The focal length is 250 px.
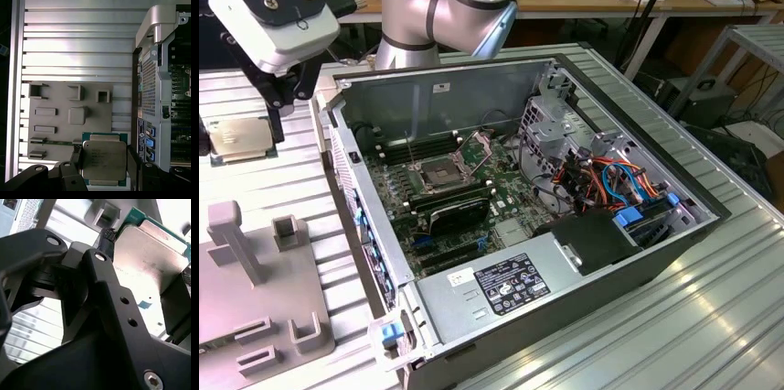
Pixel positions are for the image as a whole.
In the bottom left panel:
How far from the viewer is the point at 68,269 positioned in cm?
10.9

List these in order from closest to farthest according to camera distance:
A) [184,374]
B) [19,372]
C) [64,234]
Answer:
[19,372], [184,374], [64,234]

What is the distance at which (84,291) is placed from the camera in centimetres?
10.8

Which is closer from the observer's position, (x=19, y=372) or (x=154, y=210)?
(x=19, y=372)

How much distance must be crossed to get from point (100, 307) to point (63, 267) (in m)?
0.03

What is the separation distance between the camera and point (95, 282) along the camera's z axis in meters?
0.10

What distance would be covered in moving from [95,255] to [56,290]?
2.3cm

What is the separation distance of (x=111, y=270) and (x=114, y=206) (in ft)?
0.97

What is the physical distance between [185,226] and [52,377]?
14.92 inches

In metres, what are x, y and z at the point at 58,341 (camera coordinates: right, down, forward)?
(-0.087, 0.111, 0.596)

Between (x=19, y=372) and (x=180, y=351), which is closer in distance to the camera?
(x=19, y=372)

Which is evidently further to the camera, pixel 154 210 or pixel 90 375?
pixel 154 210

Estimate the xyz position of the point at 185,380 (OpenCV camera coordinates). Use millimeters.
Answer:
(31, 30, 82)

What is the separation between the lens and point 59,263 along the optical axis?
0.11 metres

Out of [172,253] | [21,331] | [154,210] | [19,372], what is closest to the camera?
[19,372]

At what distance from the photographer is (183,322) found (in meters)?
0.13

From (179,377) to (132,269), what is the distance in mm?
81

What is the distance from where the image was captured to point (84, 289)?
108mm

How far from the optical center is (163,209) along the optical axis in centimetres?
37.3

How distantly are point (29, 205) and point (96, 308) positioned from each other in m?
0.22

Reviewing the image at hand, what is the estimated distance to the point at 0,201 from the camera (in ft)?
0.73

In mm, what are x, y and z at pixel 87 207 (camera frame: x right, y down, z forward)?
(-12, -132, 390)

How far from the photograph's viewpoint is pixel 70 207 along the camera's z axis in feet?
1.29
